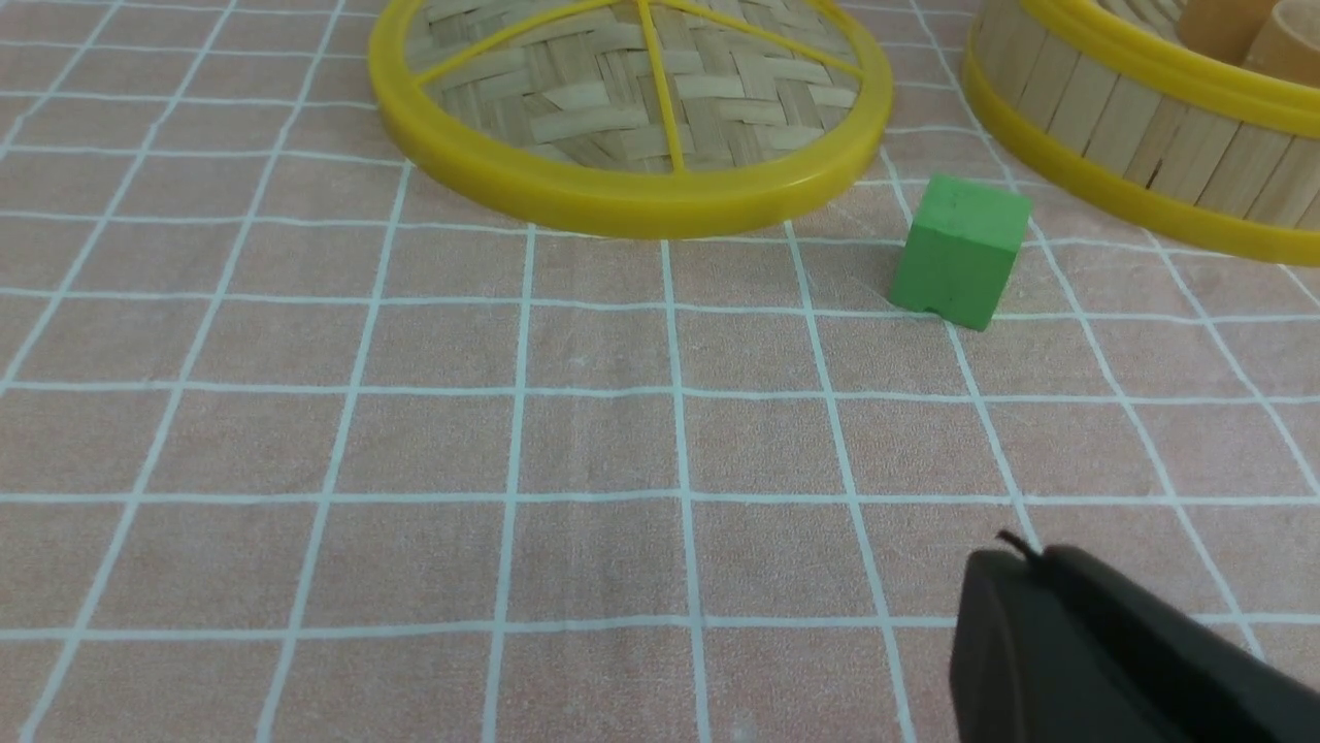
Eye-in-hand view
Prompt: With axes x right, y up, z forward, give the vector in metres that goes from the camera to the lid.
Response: (-0.016, 0.067, 0.329)

